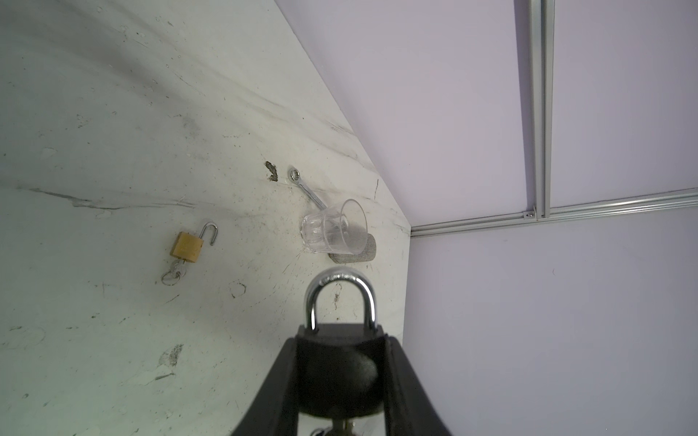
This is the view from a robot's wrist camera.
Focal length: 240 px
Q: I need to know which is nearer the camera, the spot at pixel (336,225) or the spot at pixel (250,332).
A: spot at pixel (250,332)
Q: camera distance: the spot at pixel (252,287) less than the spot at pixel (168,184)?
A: No
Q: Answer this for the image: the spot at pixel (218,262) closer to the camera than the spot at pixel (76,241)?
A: No
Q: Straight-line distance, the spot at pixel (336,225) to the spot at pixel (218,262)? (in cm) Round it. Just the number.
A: 16
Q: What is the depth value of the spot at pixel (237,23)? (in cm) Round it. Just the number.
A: 37
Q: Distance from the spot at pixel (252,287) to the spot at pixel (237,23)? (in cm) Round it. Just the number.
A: 36
